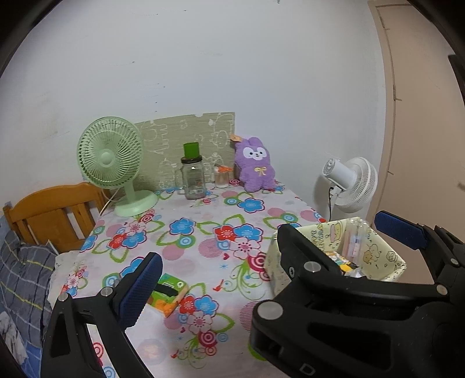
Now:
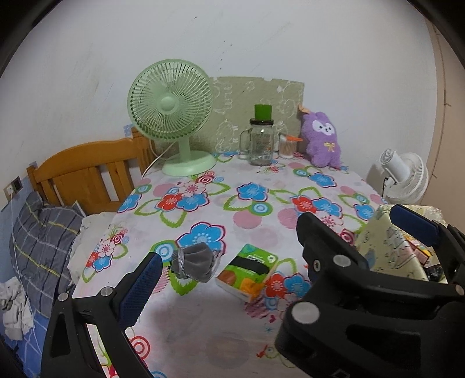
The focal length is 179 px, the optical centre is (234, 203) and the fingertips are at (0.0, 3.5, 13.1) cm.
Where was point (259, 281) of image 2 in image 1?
[170, 301]
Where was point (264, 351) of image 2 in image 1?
[176, 354]
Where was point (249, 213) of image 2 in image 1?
[175, 247]
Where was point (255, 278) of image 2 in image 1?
[166, 299]
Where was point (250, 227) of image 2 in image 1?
[174, 258]
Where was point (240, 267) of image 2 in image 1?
[157, 291]
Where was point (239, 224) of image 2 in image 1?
[166, 256]
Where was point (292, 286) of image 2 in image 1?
[200, 305]
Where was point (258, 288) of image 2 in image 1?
[169, 306]
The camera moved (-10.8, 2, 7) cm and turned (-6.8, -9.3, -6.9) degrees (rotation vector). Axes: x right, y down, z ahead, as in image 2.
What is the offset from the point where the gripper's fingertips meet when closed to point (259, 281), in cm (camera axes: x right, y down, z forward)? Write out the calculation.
In image 1: (170, 301)
Lens distortion: too large to triangulate
Depth ~ 20.4 cm
Right of the camera ~ 3.1 cm
Down from the camera ~ 9.5 cm
From the fingertips = (right, down, depth) - fingertips = (3.1, 9.5, 20.4) - (0.0, 3.5, 13.1) = (3.1, 6.0, 7.3) cm
If I closed now, would that point be between the fingertips? no
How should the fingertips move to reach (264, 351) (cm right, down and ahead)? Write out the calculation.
In image 1: (176, 354)
Lens distortion: too large to triangulate
Depth ~ 14.5 cm
Right of the camera ~ 3.3 cm
Down from the camera ~ 16.4 cm
From the fingertips = (right, down, depth) - fingertips = (3.3, 16.4, 14.5) - (0.0, 3.5, 13.1) = (3.3, 12.9, 1.4) cm
If I closed now, would that point be between the fingertips? no
